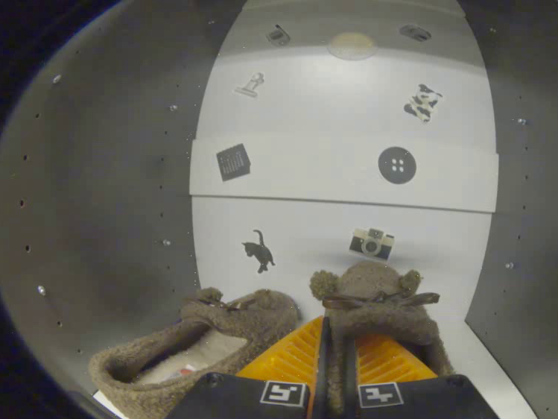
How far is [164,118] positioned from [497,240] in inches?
14.53

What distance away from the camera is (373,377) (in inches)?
2.76

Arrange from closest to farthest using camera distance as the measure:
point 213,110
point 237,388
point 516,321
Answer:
point 237,388, point 516,321, point 213,110

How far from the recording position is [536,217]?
0.110 meters

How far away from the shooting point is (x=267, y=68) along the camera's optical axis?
0.235 metres

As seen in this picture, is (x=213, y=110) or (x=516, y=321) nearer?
(x=516, y=321)

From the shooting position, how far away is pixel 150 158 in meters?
0.200

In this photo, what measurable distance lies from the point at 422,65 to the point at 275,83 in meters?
0.168

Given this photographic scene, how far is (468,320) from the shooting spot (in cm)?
18.9

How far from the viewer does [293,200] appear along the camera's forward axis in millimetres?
238

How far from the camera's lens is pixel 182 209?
0.256 m

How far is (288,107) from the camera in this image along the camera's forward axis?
0.761 ft

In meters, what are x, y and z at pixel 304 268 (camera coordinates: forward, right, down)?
(0.241, 0.025, 0.069)

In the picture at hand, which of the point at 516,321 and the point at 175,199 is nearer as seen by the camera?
the point at 516,321

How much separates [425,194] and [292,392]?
219 millimetres

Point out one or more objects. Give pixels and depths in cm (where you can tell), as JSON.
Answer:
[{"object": "cabinet floor", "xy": [502, 385]}, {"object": "back wall", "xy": [346, 124], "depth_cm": 21.7}, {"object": "white shoe cabinet", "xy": [115, 199]}, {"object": "fuzzy brown slipper", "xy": [375, 303]}, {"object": "ledge", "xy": [338, 176], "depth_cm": 22.4}]

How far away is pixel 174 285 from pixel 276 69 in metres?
0.294

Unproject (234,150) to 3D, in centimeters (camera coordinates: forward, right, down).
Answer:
(25.2, -5.1, -7.3)
